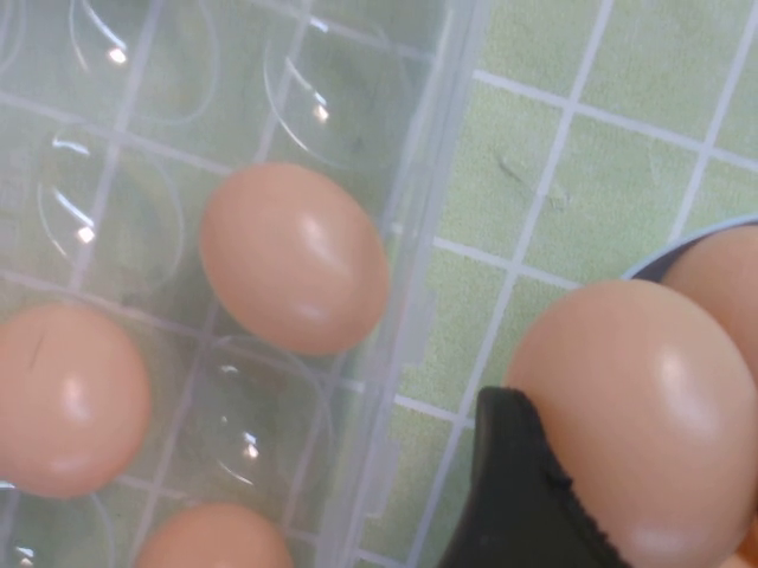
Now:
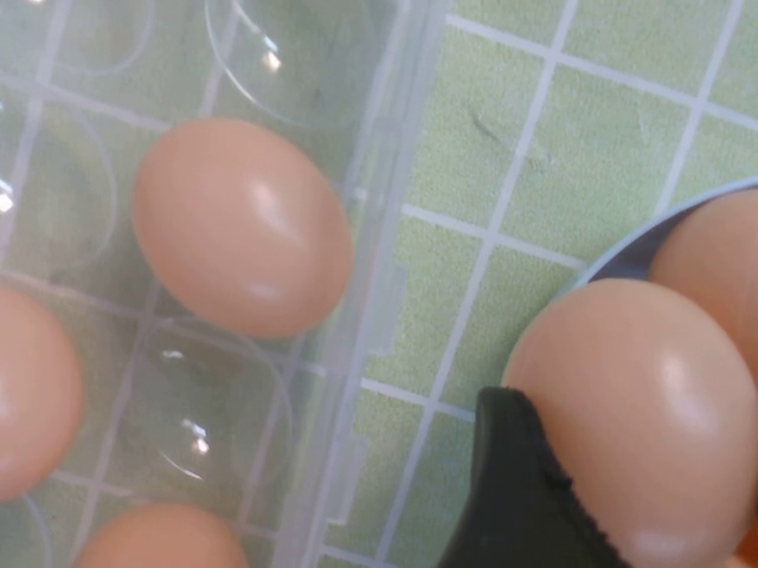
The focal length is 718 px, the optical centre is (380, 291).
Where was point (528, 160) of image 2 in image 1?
[549, 199]
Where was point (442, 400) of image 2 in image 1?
[469, 417]
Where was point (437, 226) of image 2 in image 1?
[465, 258]
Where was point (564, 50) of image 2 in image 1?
[581, 101]
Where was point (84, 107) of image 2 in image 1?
[157, 152]
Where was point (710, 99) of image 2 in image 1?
[716, 145]
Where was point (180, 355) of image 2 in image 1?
[235, 370]
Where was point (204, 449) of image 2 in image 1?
[254, 454]
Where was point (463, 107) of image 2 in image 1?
[489, 151]
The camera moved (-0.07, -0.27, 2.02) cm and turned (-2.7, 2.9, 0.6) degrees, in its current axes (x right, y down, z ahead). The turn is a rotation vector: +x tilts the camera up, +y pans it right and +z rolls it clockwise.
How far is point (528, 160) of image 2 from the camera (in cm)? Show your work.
In image 1: (549, 199)
Lens distortion: small
Corrected for the turn = (549, 199) rotated by (2.7, -2.9, -0.6) degrees = (511, 164)
Shift in x = 511 - 528 = -17 px
Pixels from centre = 511 - 380 = 131 px
Depth = (focal length * move right - pixels from centre * move ahead) / shift = (718 * (-0.07) - 131 * 2.02) / (-17) = (-50.26 - 264.62) / (-17) = -314.88 / (-17) = 18.5 cm
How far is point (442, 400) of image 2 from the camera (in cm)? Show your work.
In image 1: (469, 417)
Lens distortion: small
Corrected for the turn = (469, 417) rotated by (2.7, -2.9, -0.6) degrees = (433, 381)
Shift in y = 381 - 400 = -19 px
Pixels from centre = 381 - 291 = 90 px
Depth = (focal length * move down - pixels from centre * move ahead) / shift = (718 * (-0.27) - 90 * 2.02) / (-19) = (-193.86 - 181.8) / (-19) = -375.66 / (-19) = 19.8 cm
